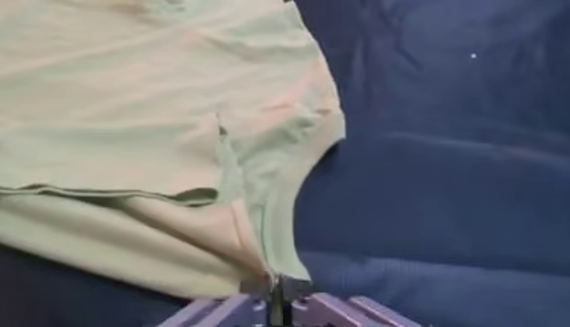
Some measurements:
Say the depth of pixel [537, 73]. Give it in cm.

42.3 centimeters.

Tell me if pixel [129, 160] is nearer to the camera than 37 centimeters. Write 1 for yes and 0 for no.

1

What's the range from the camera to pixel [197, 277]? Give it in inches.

10.0 inches.

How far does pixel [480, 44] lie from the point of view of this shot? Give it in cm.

45.3 centimeters.

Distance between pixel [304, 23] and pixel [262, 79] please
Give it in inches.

4.5 inches.

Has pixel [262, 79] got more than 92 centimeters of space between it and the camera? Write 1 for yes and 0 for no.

0

